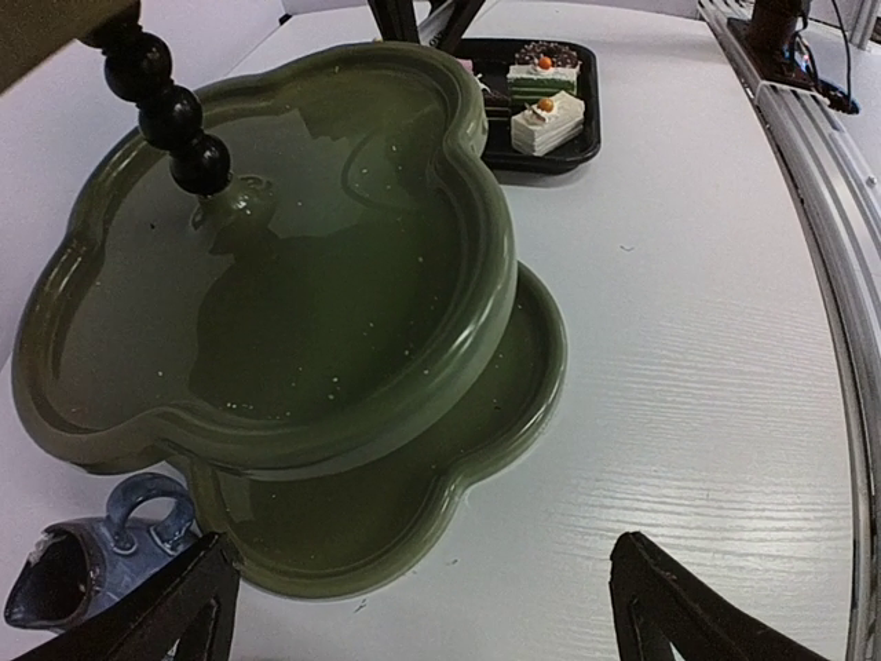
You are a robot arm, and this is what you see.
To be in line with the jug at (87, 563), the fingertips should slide 6.0 in to the left.
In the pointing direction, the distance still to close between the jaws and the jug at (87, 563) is 1.2 in.
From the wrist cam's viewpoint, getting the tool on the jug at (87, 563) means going down.
